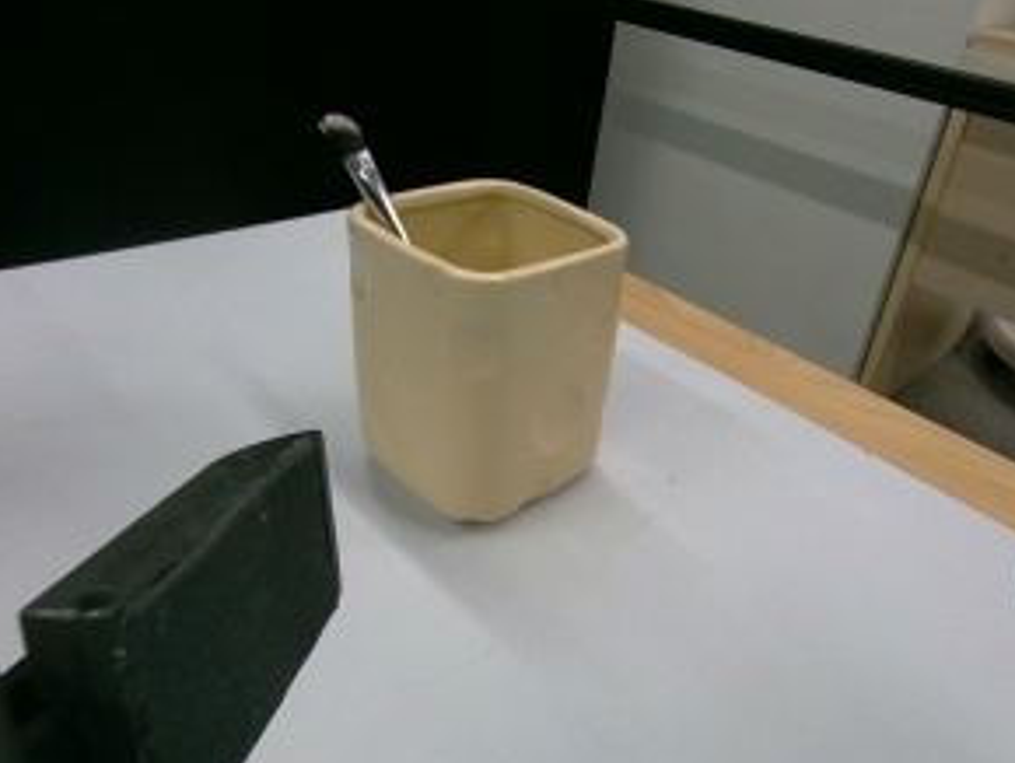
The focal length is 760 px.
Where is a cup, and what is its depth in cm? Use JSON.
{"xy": [484, 299], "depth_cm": 23.7}
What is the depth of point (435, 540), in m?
0.29
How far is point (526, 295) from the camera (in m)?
0.24
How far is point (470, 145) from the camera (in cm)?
157.9
